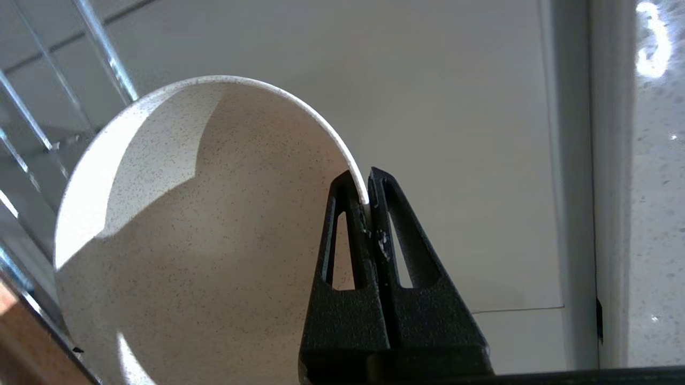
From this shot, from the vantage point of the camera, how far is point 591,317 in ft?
0.90
